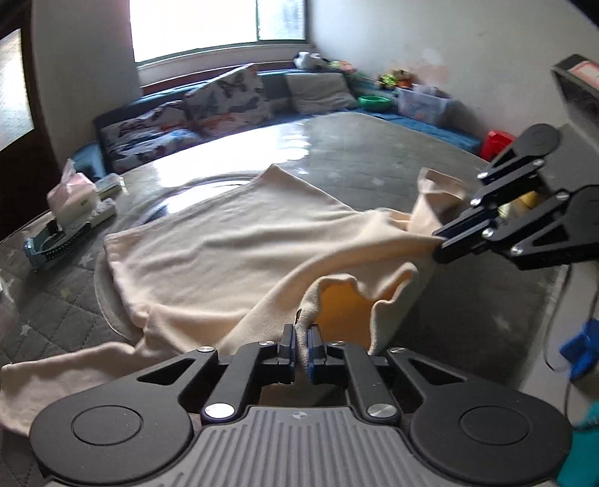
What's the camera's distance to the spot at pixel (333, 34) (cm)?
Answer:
229.0 cm
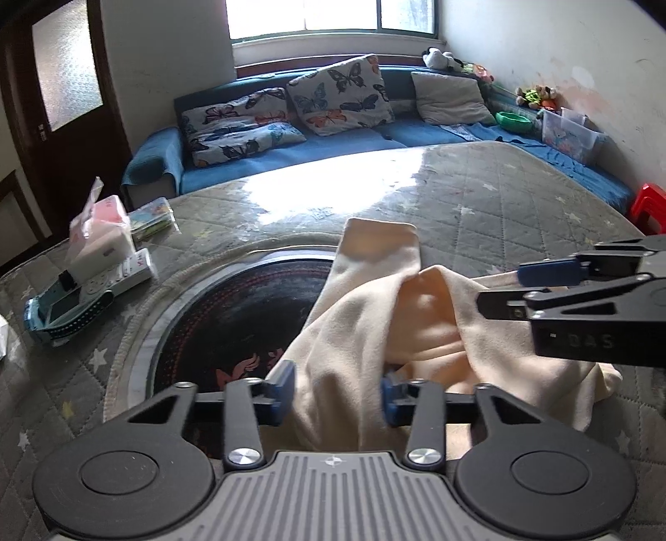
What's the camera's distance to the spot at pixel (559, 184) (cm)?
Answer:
43.6 cm
